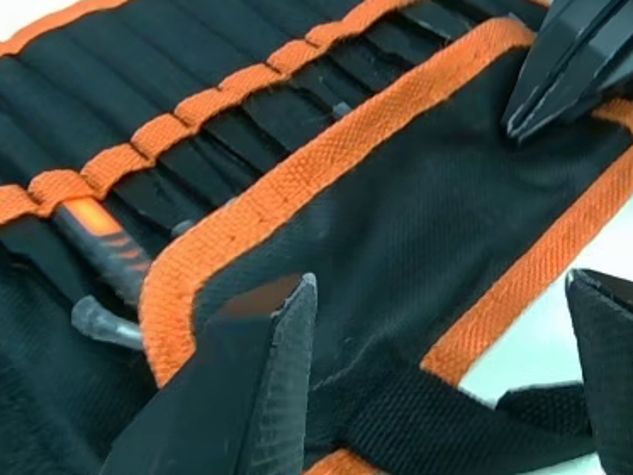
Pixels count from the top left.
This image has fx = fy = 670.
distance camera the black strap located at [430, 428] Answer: 13.7 cm.
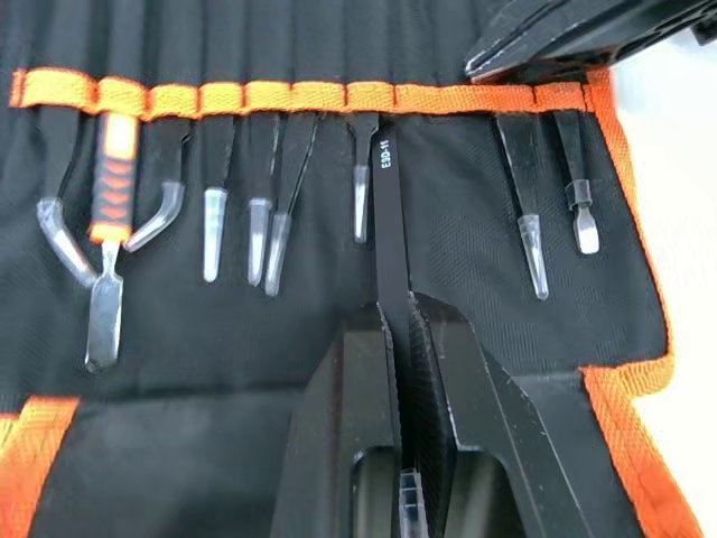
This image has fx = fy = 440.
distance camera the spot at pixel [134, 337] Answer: 12.1 cm.
